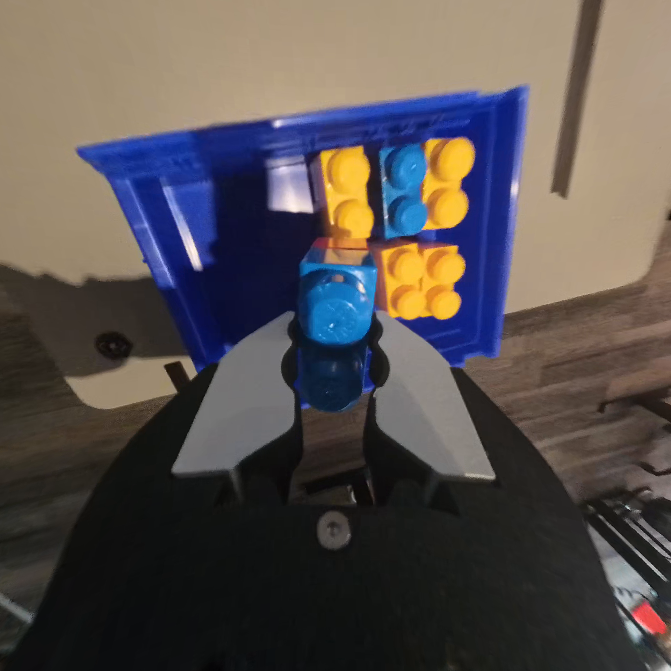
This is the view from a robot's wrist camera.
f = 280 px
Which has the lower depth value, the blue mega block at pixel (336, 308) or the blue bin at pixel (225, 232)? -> the blue mega block
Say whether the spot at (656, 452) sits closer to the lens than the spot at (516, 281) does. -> no
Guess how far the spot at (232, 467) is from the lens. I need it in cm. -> around 6.2 cm
